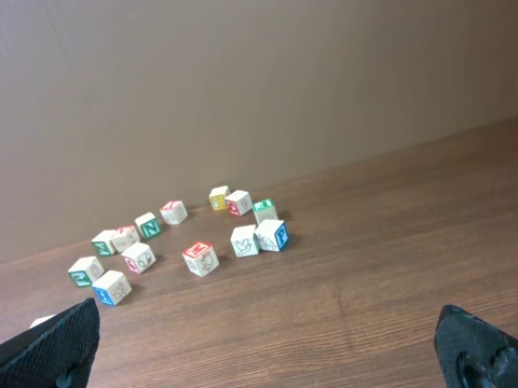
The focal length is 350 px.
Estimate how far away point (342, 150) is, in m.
0.627
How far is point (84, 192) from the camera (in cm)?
62.0
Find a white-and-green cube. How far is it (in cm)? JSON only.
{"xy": [264, 208], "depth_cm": 50.2}
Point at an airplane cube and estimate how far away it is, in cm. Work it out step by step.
Position in the image: (111, 286)
Endpoints: (100, 298), (124, 277)
Size in pixels = √((124 - 100)² + (298 - 277)²) = 32 px
Actual size ≈ 3.9 cm
Distance from the camera = focal length × actual size / size in pixels = 350 × 3.9 / 32 = 42.7 cm
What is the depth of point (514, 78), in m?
0.593
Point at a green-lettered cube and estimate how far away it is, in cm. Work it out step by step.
Position in the image: (84, 271)
Endpoints: (73, 281), (98, 261)
Size in pixels = √((98 - 73)² + (281 - 261)²) = 32 px
Actual size ≈ 4.5 cm
Distance from the camera = focal length × actual size / size in pixels = 350 × 4.5 / 32 = 49.2 cm
